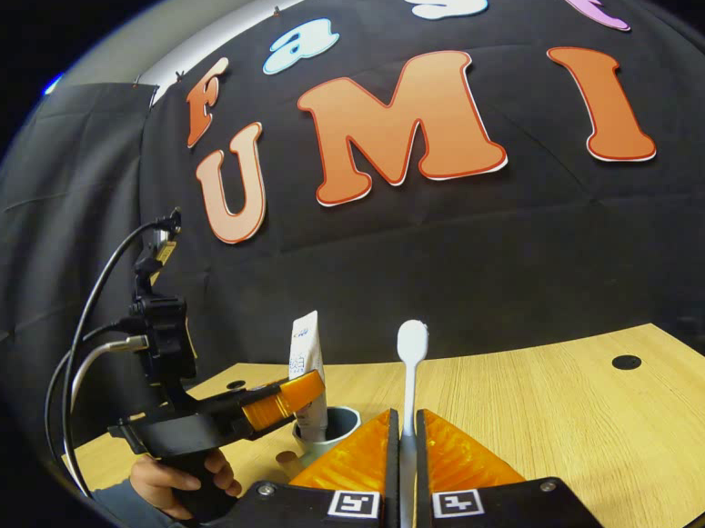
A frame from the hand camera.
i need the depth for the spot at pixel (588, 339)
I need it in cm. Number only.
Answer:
39.1
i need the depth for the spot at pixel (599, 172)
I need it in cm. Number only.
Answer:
33.0
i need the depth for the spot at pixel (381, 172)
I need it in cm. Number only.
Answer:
50.8
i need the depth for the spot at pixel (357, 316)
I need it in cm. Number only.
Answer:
59.2
